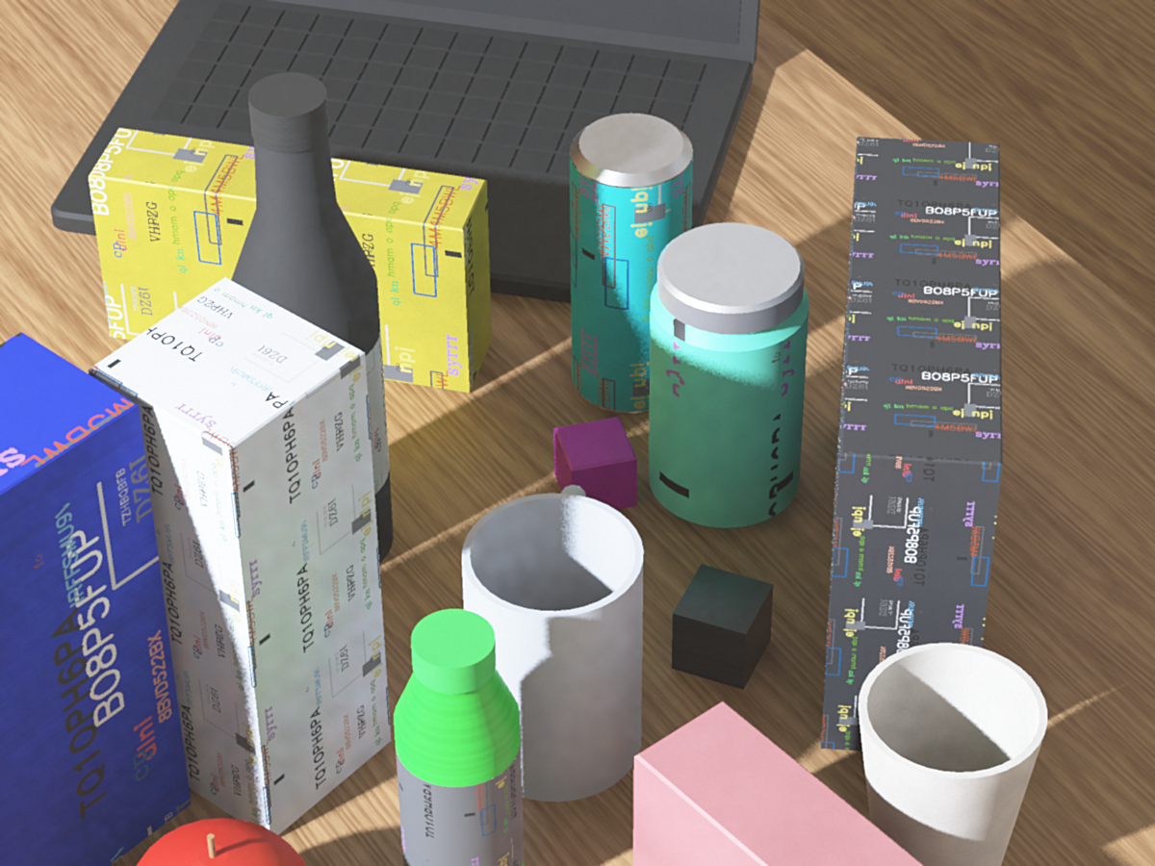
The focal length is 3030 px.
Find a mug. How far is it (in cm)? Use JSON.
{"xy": [565, 651], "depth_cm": 113.9}
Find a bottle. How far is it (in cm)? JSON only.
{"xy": [458, 749], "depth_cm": 108.4}
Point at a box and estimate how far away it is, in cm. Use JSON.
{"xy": [263, 547], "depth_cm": 108.8}
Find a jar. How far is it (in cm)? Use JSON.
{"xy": [727, 374], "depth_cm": 124.9}
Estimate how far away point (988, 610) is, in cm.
127.3
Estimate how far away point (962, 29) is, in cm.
276.8
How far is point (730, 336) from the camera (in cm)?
124.2
